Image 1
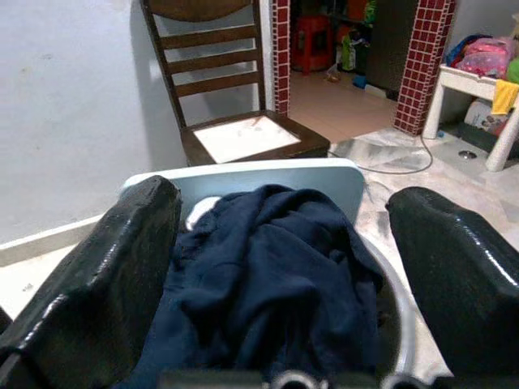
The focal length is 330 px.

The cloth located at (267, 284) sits 0.251 meters from the camera.
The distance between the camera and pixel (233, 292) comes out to 0.247 meters.
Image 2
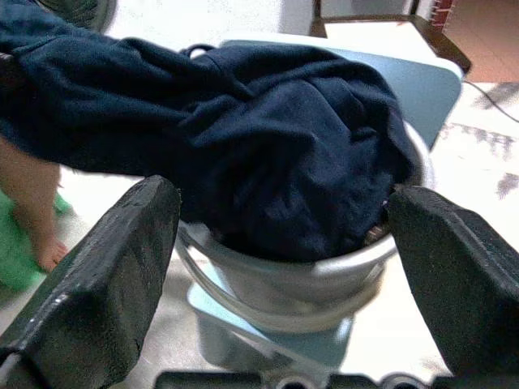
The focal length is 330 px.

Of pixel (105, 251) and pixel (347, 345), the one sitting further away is pixel (347, 345).
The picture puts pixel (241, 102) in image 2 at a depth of 0.282 meters.
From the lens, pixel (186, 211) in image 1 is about 0.539 meters away.
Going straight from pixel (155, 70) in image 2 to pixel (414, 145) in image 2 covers 0.313 meters.
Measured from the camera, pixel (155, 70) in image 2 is 0.240 meters away.
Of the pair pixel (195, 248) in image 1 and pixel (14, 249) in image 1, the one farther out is pixel (14, 249) in image 1.
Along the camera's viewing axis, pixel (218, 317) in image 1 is 0.235 meters out.
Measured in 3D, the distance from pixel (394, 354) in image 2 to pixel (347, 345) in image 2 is 0.312 meters.
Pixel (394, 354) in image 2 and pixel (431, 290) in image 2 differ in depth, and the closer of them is pixel (431, 290) in image 2.
